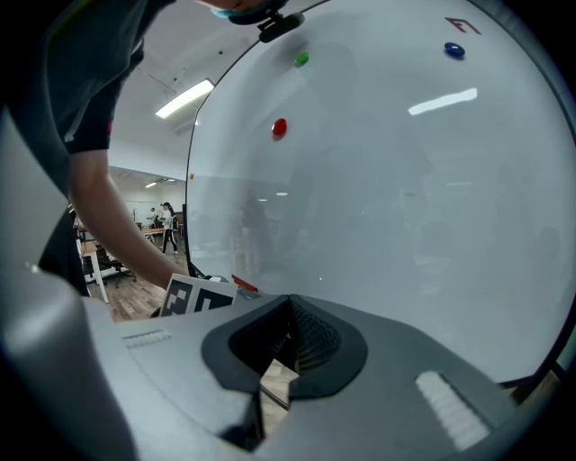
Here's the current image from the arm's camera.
point (262, 204) camera distance (centimetres) = 22.5
point (217, 122) depth estimate (centimetres) = 34.3
point-to-point distance point (217, 122)–point (262, 204) (centimetres) = 37.6
